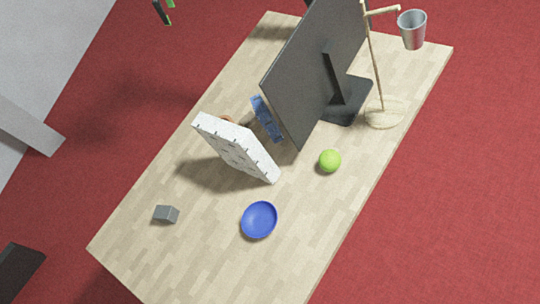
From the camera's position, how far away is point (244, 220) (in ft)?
4.313

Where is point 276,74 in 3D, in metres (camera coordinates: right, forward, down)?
(0.018, 1.065, -0.209)

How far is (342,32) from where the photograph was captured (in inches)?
50.91

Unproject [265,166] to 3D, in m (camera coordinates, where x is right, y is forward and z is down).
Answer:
(-0.015, 1.291, 0.049)

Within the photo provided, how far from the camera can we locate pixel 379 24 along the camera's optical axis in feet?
8.763

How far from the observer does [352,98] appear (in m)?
1.424

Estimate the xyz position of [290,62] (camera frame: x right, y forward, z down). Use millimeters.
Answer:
(59, 1103, -251)

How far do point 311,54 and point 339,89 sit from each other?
21.7cm

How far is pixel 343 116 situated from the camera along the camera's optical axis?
1.400m

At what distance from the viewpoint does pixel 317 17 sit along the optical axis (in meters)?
1.143

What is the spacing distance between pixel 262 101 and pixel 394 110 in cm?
45.3

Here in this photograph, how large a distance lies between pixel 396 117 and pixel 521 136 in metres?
1.050

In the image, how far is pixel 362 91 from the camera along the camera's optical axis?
4.675 ft

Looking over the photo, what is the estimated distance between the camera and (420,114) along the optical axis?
2.213m

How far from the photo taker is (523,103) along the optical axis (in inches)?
79.81

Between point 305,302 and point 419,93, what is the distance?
79.3 centimetres

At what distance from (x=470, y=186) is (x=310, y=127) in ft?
3.527
